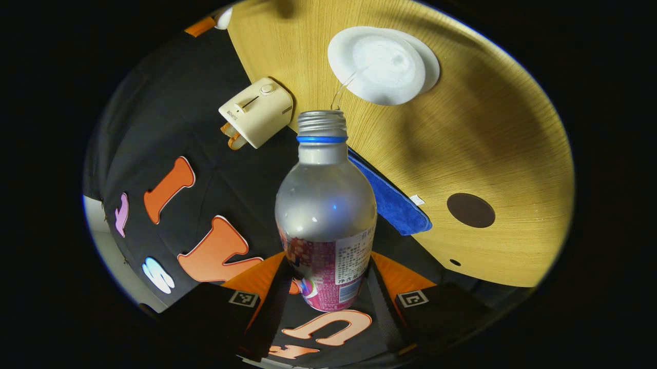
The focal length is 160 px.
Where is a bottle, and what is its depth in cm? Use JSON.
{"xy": [325, 211], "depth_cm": 7.8}
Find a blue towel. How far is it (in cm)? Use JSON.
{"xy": [398, 209], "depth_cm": 39.9}
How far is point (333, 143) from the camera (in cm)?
8.1
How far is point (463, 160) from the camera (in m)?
0.161
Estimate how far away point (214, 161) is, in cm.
48.6
